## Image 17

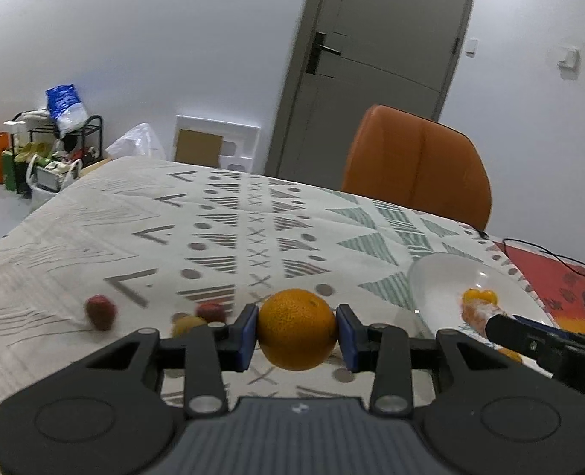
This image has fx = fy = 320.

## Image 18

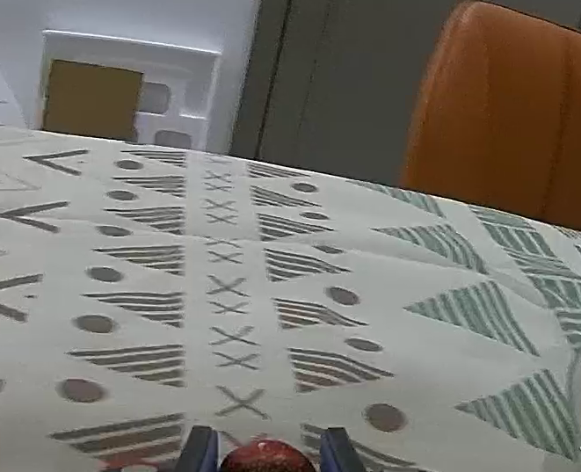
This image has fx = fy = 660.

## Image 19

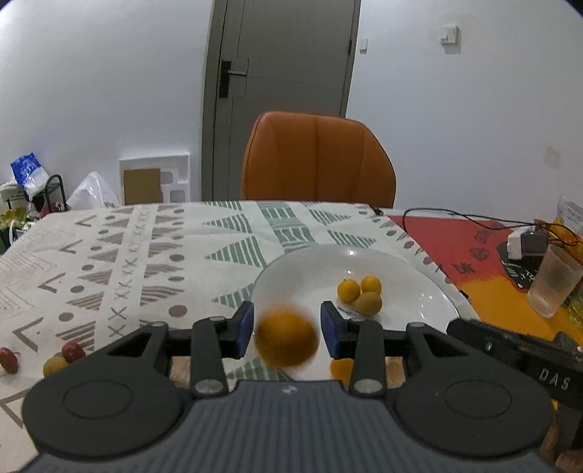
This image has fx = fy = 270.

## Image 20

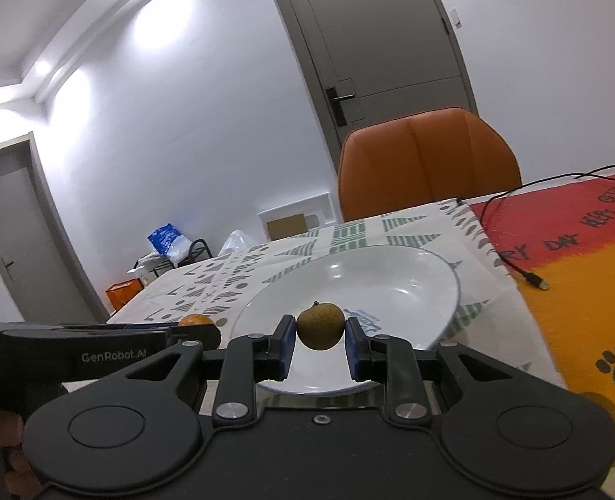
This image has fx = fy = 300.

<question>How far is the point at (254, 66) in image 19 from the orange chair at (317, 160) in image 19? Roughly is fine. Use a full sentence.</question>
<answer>Measured in 3D, the distance from the point at (254, 66) in image 19 to the orange chair at (317, 160) in image 19 is 1010 millimeters.</answer>
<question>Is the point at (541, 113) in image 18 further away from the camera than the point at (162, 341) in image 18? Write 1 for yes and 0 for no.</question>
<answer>1</answer>
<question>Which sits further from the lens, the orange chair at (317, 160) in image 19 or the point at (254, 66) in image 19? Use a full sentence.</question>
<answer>Ranking the point at (254, 66) in image 19 and the orange chair at (317, 160) in image 19 by depth, the farther comes out as the point at (254, 66) in image 19.</answer>
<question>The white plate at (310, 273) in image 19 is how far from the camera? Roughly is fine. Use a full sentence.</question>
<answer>The white plate at (310, 273) in image 19 sits 294 millimeters from the camera.</answer>
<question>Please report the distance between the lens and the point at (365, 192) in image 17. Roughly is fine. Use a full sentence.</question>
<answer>The distance between the lens and the point at (365, 192) in image 17 is 713 millimeters.</answer>
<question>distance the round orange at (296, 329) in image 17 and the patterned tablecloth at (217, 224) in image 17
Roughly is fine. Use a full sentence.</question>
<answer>The round orange at (296, 329) in image 17 and the patterned tablecloth at (217, 224) in image 17 are 262 millimeters apart.</answer>
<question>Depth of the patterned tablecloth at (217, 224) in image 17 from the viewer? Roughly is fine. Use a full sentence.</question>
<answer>The depth at the patterned tablecloth at (217, 224) in image 17 is 364 millimeters.</answer>
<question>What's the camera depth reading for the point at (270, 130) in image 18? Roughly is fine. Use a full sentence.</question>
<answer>The distance between the lens and the point at (270, 130) in image 18 is 1731 millimeters.</answer>
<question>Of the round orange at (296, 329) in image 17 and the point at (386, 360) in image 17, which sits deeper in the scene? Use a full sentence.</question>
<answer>Comparing the point at (386, 360) in image 17 and the round orange at (296, 329) in image 17, the more distant object is the round orange at (296, 329) in image 17.</answer>
